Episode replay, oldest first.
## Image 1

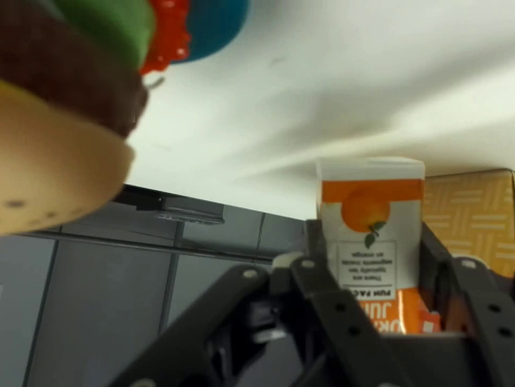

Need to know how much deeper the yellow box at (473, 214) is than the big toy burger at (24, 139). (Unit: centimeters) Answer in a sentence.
The depth of the yellow box at (473, 214) minus the depth of the big toy burger at (24, 139) comes out to 15.0 cm.
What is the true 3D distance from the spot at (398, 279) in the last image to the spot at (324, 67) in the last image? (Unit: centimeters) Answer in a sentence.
As the crow flies, the spot at (398, 279) in the last image to the spot at (324, 67) in the last image is 8.1 cm.
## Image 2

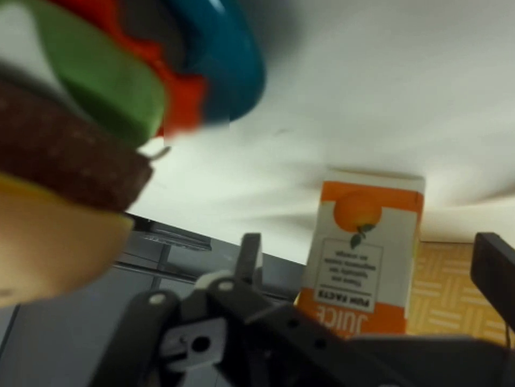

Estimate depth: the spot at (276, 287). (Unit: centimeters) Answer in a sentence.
The distance between the lens and the spot at (276, 287) is 286.0 cm.
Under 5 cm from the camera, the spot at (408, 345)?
No.
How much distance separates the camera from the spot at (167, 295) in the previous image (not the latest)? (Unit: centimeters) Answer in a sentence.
The range from the camera to the spot at (167, 295) in the previous image (not the latest) is 251.3 cm.
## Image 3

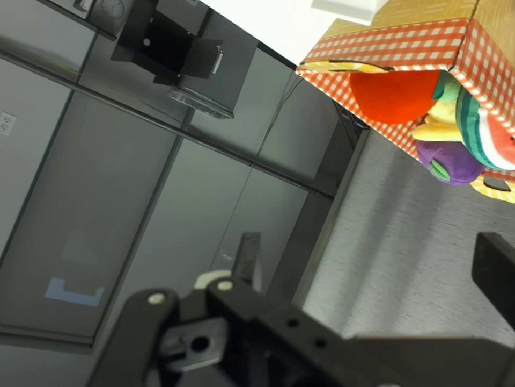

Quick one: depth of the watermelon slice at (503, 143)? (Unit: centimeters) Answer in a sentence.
The camera is separated from the watermelon slice at (503, 143) by 32.8 cm.
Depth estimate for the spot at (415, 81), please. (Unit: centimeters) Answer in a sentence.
The distance from the camera to the spot at (415, 81) is 31.8 cm.
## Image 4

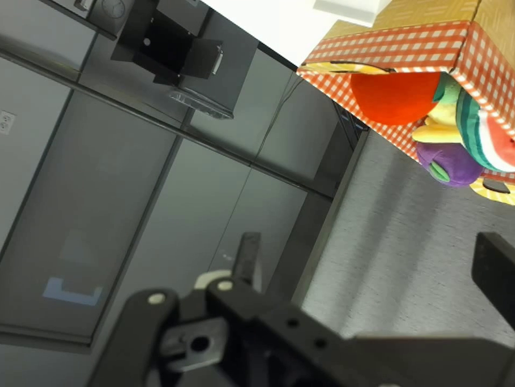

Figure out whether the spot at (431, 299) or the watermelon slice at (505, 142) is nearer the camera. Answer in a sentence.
Between the watermelon slice at (505, 142) and the spot at (431, 299), the one more in the foreground is the watermelon slice at (505, 142).
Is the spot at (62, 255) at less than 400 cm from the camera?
Yes.
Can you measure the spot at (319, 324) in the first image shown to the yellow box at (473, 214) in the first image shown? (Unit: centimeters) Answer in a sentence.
In the real scene, the spot at (319, 324) in the first image shown and the yellow box at (473, 214) in the first image shown are separated by 16.1 cm, point to point.
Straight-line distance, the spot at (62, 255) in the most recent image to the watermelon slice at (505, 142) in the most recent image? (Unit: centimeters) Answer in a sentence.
The estimated distance from the watermelon slice at (505, 142) in the most recent image to the spot at (62, 255) in the most recent image is 265.8 cm.
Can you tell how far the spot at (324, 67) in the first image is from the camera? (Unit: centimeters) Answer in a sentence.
The depth at the spot at (324, 67) in the first image is 13.1 cm.
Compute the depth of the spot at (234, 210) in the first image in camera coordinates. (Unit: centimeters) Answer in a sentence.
The spot at (234, 210) in the first image lies at roughly 270.2 cm from the camera.
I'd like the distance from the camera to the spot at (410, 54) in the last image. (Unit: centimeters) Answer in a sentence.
Measured from the camera, the spot at (410, 54) in the last image is 27.3 cm away.
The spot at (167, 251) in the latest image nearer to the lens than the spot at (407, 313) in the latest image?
No.
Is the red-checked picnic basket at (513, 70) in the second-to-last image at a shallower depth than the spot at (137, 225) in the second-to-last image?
Yes.
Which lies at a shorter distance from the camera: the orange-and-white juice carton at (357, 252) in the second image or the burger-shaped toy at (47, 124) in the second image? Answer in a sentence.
Of the orange-and-white juice carton at (357, 252) in the second image and the burger-shaped toy at (47, 124) in the second image, the shallower in depth is the burger-shaped toy.
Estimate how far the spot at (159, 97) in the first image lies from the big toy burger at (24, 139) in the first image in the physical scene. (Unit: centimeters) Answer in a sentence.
Measured in 3D, the distance from the big toy burger at (24, 139) in the first image to the spot at (159, 97) in the first image is 13.0 cm.
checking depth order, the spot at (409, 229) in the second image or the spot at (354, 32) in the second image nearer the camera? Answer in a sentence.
Between the spot at (409, 229) in the second image and the spot at (354, 32) in the second image, the one that comes first in depth is the spot at (354, 32) in the second image.
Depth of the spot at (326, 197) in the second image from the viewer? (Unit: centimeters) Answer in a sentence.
The distance from the camera to the spot at (326, 197) in the second image is 15.5 cm.
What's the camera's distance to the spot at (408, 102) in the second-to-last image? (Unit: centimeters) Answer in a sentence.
The distance between the lens and the spot at (408, 102) in the second-to-last image is 32.7 cm.
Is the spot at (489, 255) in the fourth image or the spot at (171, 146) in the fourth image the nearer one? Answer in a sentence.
Weighing the spot at (489, 255) in the fourth image against the spot at (171, 146) in the fourth image for camera distance, the nearer is the spot at (489, 255) in the fourth image.
